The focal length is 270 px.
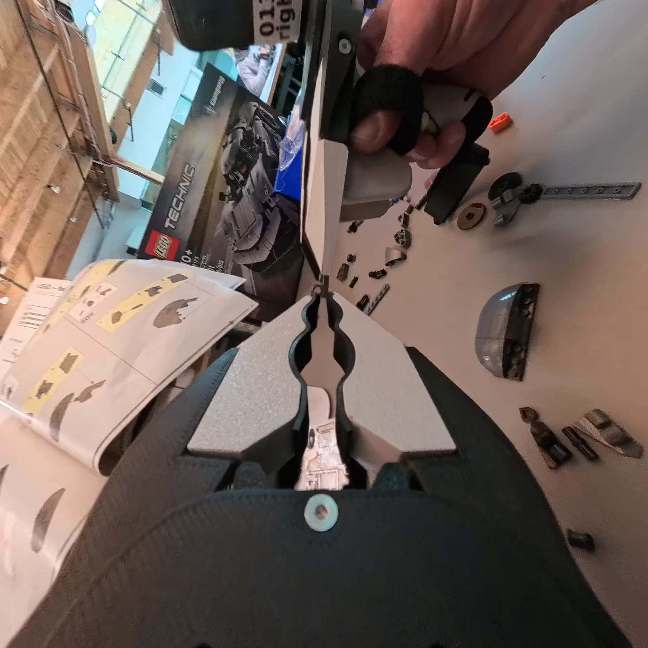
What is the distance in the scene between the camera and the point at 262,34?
0.557 feet

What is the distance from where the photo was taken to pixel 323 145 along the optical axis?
0.13 meters

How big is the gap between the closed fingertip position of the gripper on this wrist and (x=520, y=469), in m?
0.11

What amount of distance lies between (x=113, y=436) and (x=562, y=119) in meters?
0.41

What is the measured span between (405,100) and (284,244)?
1.372ft

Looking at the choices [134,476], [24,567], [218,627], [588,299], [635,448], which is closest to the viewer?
[218,627]

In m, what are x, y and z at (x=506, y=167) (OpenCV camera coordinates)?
(0.148, -0.127, 0.221)

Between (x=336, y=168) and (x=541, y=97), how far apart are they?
0.680ft

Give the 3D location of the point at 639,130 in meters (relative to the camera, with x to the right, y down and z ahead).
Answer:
(0.181, -0.111, 0.156)

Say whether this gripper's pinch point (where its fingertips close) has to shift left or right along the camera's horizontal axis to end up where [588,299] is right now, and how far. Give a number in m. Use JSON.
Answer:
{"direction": "right", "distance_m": 0.151}

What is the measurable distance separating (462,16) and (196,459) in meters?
0.21

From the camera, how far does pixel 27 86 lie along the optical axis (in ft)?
11.63

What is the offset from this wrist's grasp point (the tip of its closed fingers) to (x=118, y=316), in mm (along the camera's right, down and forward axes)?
(-228, 7, 150)

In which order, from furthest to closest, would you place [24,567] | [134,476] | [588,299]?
[24,567], [588,299], [134,476]

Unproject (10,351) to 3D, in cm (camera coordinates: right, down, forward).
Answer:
(-40.6, 3.6, 35.2)

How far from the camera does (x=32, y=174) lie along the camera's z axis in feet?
14.20

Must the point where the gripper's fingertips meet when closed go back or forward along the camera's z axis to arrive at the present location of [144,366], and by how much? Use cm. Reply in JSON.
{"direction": "forward", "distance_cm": 10.8}

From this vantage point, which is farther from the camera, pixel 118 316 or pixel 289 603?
pixel 118 316

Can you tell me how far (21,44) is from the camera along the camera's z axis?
3534mm

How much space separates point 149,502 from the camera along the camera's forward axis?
0.05m

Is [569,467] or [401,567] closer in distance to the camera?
[401,567]

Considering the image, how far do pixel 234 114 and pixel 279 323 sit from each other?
0.57 meters

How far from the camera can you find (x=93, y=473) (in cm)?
24.3

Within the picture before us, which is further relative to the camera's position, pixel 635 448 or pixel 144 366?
pixel 144 366

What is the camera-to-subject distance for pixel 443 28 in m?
0.13

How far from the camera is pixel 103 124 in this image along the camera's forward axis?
4745 millimetres

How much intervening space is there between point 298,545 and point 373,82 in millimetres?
174
